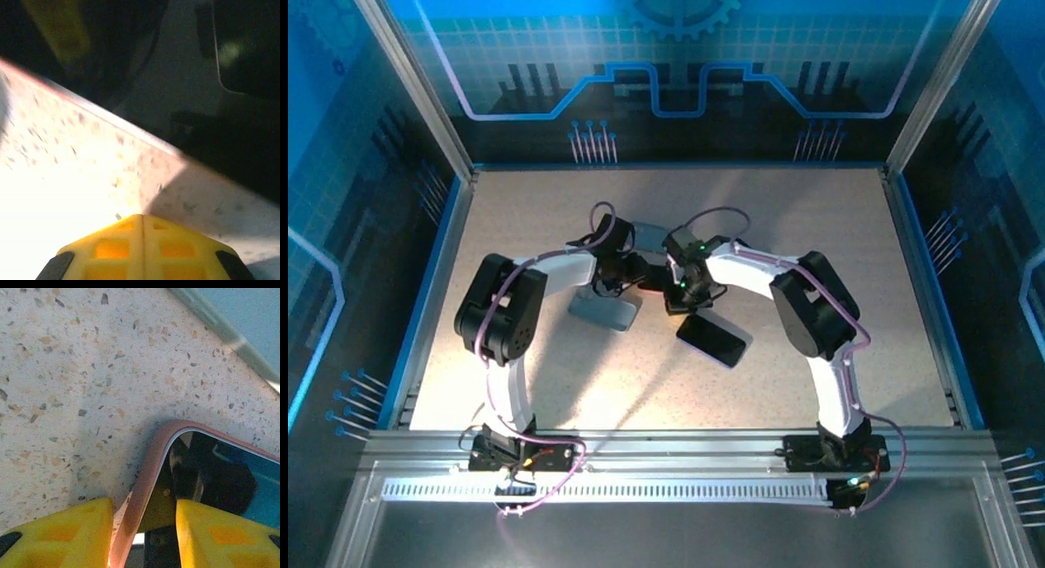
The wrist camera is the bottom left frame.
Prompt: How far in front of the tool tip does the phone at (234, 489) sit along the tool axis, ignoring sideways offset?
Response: 0.021 m

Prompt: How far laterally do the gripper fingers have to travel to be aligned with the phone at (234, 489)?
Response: 0.045 m right

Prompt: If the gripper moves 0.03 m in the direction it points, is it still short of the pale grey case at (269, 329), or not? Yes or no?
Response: yes

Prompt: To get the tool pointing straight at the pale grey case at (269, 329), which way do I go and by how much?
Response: 0.063 m right, 0.066 m up

